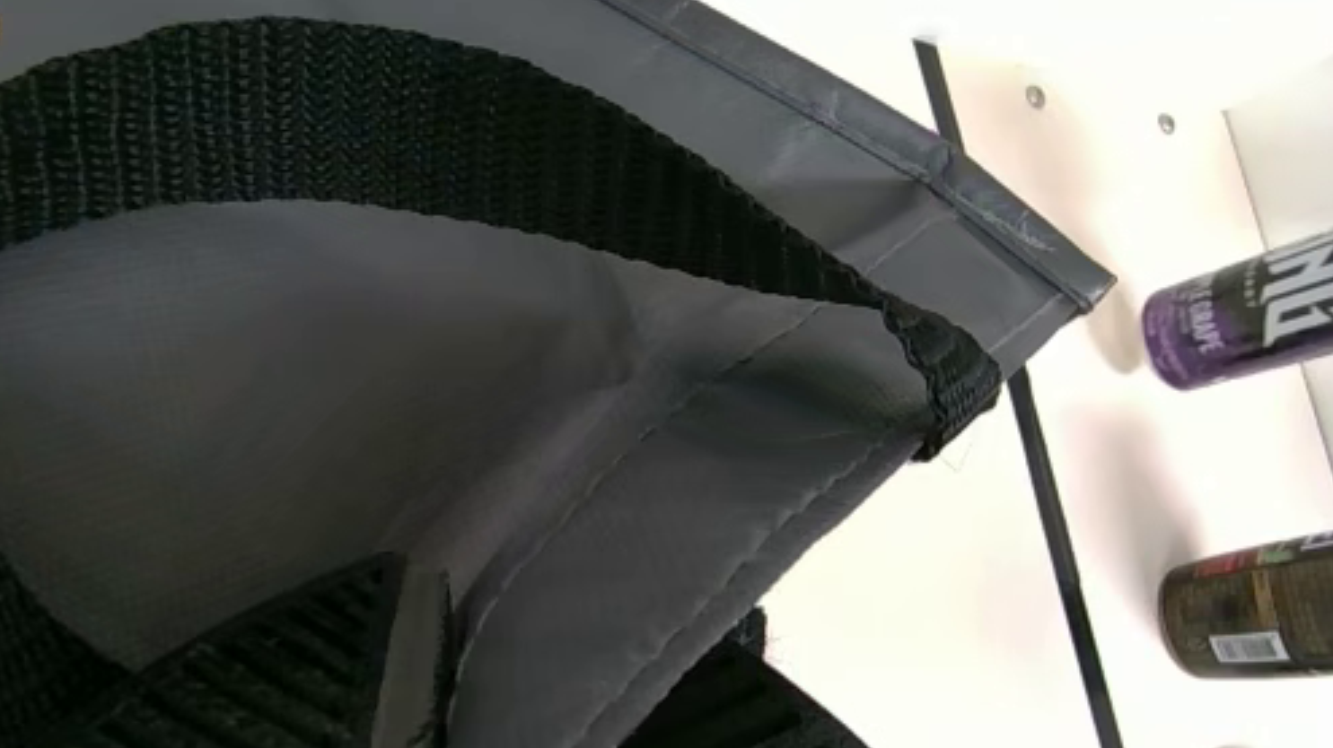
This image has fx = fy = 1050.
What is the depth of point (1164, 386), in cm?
59.2
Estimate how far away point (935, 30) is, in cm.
54.9
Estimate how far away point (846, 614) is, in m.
0.433
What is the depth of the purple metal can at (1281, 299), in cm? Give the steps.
Physical size ~ 5.5 cm
Opposite edges: (1266, 253), (1301, 358)
Apparent size = sqrt((1301 - 1266)**2 + (358 - 253)**2) = 111 px
Depth = focal length * physical size / apparent size = 1050 * 5.5 / 111 = 52.0 cm
